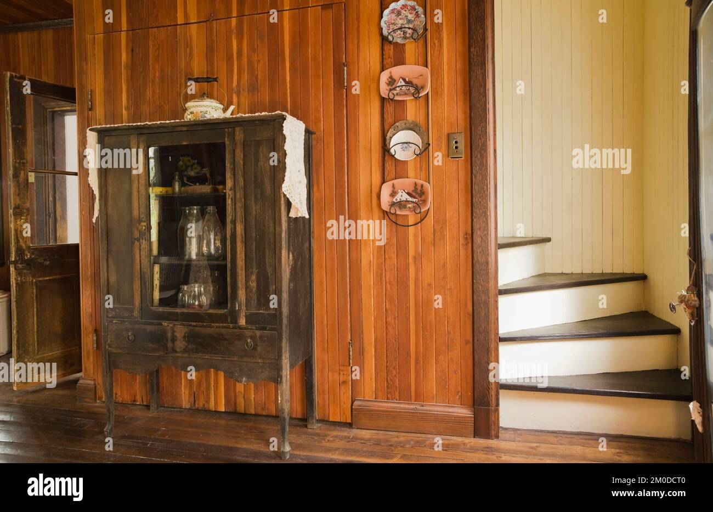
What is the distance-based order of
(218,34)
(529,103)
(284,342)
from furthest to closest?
(529,103), (218,34), (284,342)

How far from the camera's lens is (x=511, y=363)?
264 cm

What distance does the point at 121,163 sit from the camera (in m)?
2.46

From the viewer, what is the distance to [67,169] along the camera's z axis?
13.8 ft

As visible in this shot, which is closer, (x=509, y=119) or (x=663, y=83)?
(x=663, y=83)

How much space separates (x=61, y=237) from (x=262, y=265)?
2636 mm

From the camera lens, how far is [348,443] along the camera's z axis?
243 cm

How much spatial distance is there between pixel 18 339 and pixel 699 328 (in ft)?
12.8

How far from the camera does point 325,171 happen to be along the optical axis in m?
2.64

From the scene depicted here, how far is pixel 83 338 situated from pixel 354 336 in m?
1.87

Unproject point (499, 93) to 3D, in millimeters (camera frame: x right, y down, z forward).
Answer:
(1119, -1267, 3592)

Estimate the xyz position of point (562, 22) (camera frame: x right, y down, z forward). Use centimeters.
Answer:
(151, -172, 338)

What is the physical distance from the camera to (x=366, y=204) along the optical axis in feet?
8.52

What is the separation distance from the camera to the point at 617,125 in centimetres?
326

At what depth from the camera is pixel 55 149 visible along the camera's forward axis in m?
4.04

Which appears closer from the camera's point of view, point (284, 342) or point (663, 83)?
point (284, 342)

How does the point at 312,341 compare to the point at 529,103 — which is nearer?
the point at 312,341

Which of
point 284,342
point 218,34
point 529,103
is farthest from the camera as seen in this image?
point 529,103

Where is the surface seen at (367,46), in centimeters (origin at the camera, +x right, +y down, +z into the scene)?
(6, -116, 256)

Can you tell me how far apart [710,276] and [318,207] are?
1.85 metres

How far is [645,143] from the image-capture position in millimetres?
3162

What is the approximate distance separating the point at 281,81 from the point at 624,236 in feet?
8.50

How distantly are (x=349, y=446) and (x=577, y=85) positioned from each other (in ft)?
9.63
